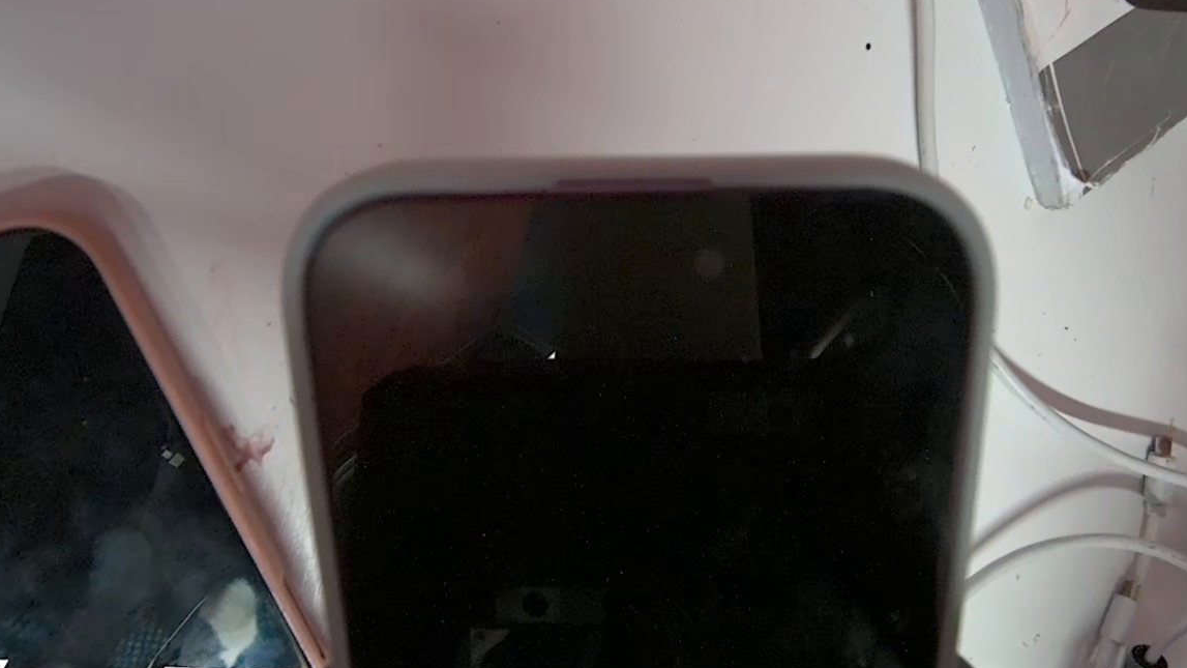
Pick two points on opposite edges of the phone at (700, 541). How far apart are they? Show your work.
Actual span ≈ 6.8 cm
Edge pixels: (320, 541), (965, 541)
Span in the image = 965 − 320 = 645 px
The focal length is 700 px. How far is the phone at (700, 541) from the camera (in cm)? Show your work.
Depth = focal length × actual span ÷ span in the image = 700 × 6.8 ÷ 645 = 7.4 cm
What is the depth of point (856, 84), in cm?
20.6
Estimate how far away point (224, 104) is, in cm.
14.9
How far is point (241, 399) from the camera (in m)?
0.16
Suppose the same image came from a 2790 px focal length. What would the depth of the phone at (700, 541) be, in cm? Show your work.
Depth = focal length × actual span ÷ span in the image = 2790 × 6.8 ÷ 645 = 29.4 cm
